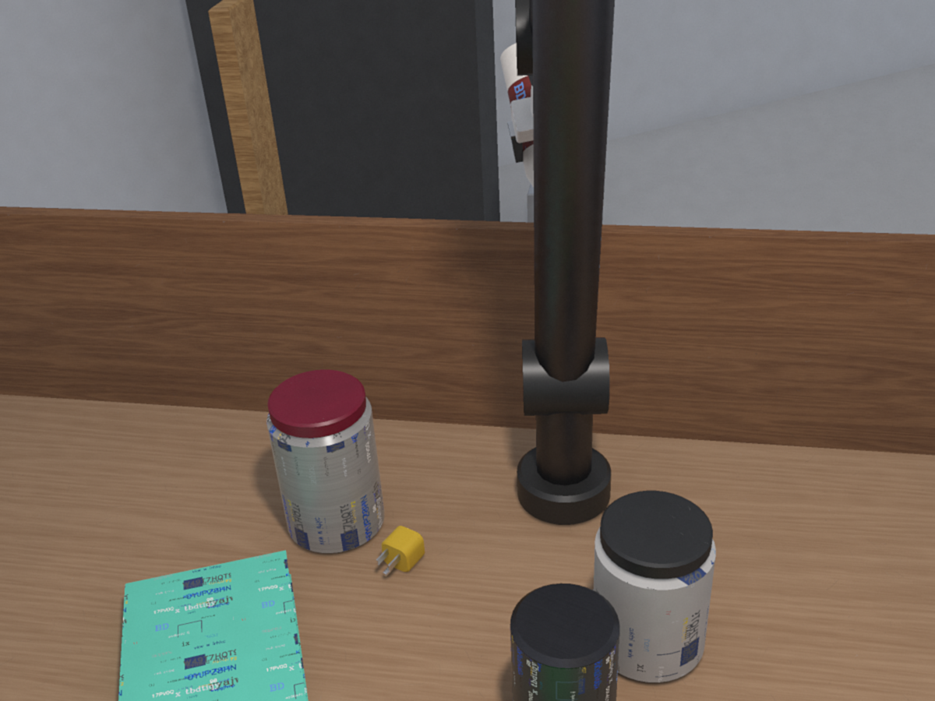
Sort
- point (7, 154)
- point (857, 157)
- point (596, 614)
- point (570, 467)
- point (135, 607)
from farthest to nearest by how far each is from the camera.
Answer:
1. point (857, 157)
2. point (7, 154)
3. point (570, 467)
4. point (135, 607)
5. point (596, 614)

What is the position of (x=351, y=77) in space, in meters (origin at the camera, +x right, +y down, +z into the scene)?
(-0.318, -0.751, 2.729)

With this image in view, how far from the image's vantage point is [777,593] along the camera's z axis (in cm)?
82.3

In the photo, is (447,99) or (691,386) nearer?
(691,386)

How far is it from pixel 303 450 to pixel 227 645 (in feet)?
0.532

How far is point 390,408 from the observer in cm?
125.9

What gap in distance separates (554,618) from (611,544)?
71 mm

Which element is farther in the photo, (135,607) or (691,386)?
(691,386)

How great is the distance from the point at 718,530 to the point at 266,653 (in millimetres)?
406

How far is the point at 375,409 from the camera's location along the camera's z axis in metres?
1.264

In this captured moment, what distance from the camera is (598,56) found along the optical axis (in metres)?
0.617

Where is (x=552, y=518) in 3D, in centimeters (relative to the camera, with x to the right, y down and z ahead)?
(7.6, 15.2, 89.7)

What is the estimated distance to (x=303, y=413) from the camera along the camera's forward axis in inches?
32.34

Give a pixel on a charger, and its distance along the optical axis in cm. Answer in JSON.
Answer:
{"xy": [401, 550], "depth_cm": 84.9}

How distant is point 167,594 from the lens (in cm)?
81.6

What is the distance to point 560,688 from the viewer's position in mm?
653

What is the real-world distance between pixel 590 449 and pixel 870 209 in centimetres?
274.1

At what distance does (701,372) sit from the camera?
3.778 feet
